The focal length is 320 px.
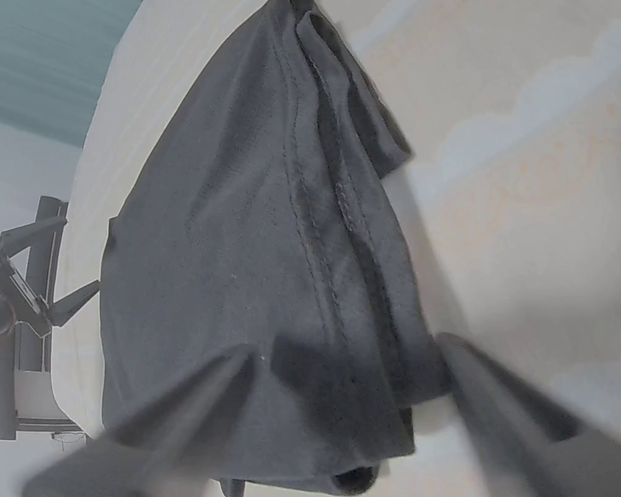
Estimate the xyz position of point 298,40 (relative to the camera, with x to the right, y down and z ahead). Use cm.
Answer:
(-0.8, -10.7, 14.4)

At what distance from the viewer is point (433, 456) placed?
8.4 cm

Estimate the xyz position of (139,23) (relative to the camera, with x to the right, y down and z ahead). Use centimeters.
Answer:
(-56.2, -67.3, 78.6)

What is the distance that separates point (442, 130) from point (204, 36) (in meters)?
0.29

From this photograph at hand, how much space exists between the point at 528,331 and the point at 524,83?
6.9 centimetres

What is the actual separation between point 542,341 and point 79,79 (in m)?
2.39

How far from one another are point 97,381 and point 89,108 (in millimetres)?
2236

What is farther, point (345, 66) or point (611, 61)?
point (345, 66)

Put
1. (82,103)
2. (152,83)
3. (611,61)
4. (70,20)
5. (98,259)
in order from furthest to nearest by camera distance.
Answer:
(82,103) → (70,20) → (98,259) → (152,83) → (611,61)

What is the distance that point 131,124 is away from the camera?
424 mm

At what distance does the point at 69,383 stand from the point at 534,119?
0.77 m

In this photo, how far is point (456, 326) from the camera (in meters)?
0.09

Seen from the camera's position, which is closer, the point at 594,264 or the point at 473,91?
the point at 594,264

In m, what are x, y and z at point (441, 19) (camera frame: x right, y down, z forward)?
(0.049, -0.083, 0.093)

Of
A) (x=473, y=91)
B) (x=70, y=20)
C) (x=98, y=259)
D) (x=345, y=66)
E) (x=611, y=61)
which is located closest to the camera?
(x=611, y=61)

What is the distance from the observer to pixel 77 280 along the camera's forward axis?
0.56m

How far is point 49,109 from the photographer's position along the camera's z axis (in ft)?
5.78

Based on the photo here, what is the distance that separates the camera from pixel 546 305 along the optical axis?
0.222 feet

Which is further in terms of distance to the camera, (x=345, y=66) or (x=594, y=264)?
(x=345, y=66)

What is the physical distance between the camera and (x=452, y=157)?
8.9 centimetres

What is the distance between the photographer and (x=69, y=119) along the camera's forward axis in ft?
6.19

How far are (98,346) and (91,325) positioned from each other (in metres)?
0.06

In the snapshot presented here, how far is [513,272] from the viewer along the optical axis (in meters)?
0.07
